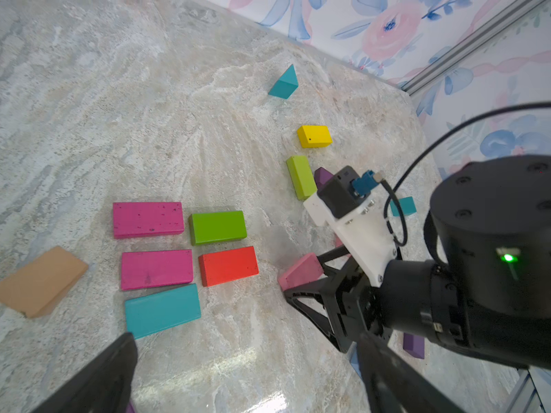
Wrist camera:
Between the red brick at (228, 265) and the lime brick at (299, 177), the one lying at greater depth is the lime brick.
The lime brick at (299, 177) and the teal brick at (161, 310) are nine inches apart.
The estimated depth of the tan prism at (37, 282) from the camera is five inches.
